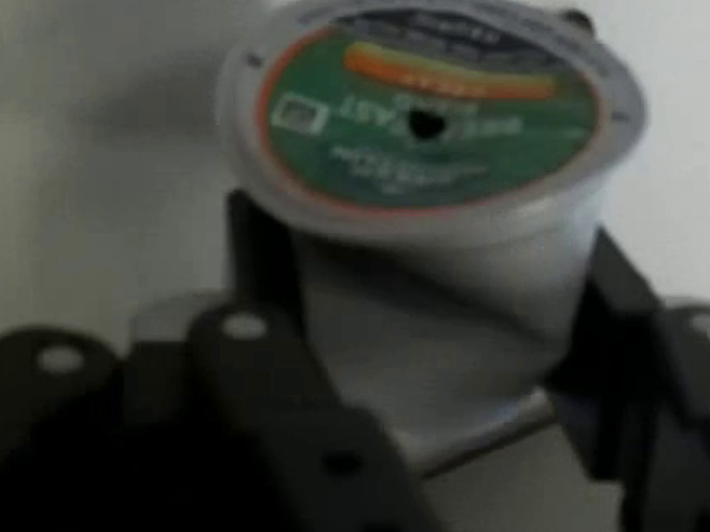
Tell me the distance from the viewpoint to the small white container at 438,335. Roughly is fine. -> 0.15 m
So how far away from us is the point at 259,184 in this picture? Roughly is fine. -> 0.14 m
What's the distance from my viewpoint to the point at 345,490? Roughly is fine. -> 0.10 m
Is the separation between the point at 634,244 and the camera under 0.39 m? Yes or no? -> yes
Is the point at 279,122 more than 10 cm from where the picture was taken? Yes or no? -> yes
